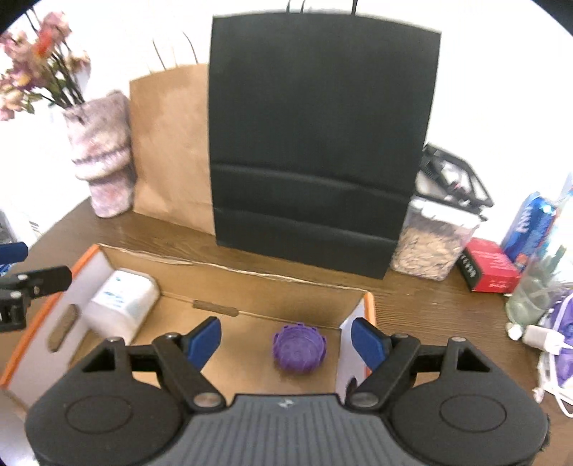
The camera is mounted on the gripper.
the point at column 104, row 235 depth (from camera) (inches): 15.9
distance from camera to the point at column 297, row 227 (inches): 13.6
the point at column 104, row 423 depth value (inches): 1.5
the point at column 104, row 423 ↔ the point at column 254, row 75 distance (inches): 12.1
the point at column 254, row 75 depth (from camera) (inches): 9.3
